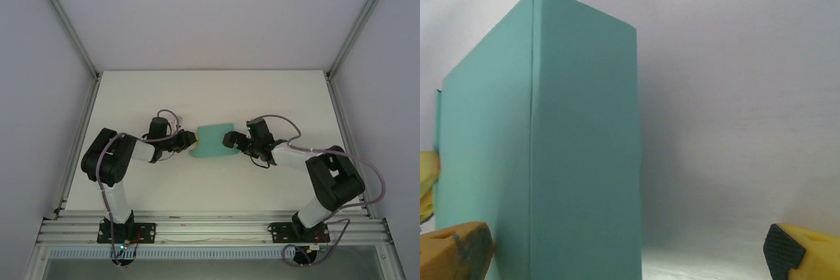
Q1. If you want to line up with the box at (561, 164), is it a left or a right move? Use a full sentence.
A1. Horizontally, the box at (561, 164) is offset from the gripper to the left.

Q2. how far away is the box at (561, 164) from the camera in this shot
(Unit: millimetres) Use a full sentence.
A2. Along the camera's viewing axis, the box at (561, 164) is 81 mm out.

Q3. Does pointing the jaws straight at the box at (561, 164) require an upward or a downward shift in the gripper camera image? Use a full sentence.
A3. From the wrist cam's viewpoint, getting the tool on the box at (561, 164) means going up.

